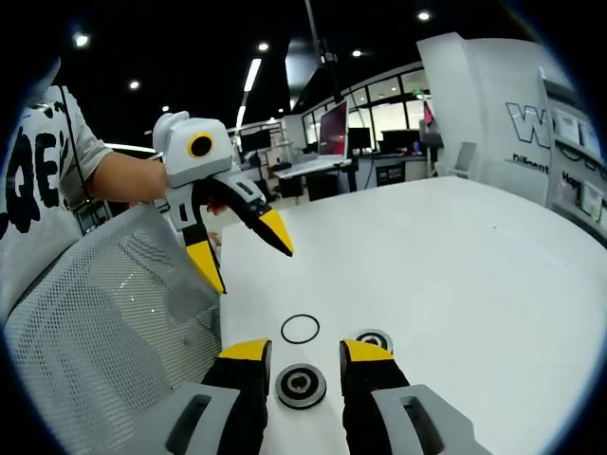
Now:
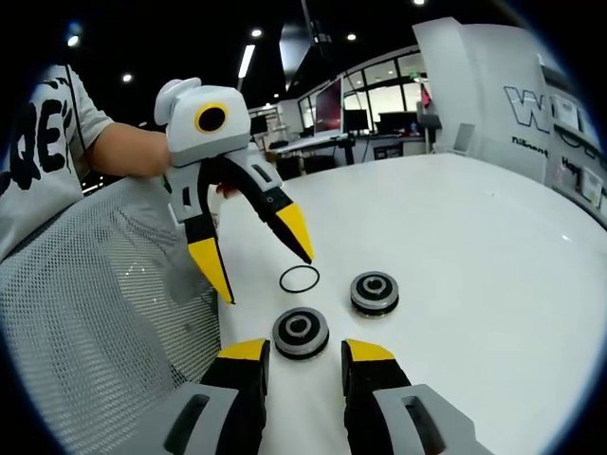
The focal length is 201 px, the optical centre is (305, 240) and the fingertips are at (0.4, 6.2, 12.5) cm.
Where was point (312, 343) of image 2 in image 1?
[311, 398]
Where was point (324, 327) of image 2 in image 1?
[322, 382]
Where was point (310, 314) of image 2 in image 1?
[310, 371]
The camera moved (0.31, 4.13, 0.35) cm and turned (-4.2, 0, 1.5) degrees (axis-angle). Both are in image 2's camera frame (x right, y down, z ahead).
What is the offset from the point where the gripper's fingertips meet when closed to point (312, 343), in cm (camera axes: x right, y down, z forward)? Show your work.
In image 1: (311, 398)
Lens distortion: too large to triangulate
Estimated depth ≈ 12.4 cm
Right of the camera ≈ 0.4 cm
Down from the camera ≈ 7.1 cm
From the fingertips = (right, down, depth) - fingertips = (0.4, 7.1, 12.4) - (0.4, 6.2, 12.5) = (0.0, 0.9, -0.1) cm
Between the fingers? yes
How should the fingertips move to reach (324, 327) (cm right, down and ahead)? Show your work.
In image 1: (322, 382)
Lens distortion: too large to triangulate
Estimated depth ≈ 13.5 cm
Right of the camera ≈ 1.4 cm
Down from the camera ≈ 6.3 cm
From the fingertips = (right, down, depth) - fingertips = (1.4, 6.3, 13.5) - (0.4, 6.2, 12.5) = (1.0, 0.1, 1.0) cm
Between the fingers? maybe
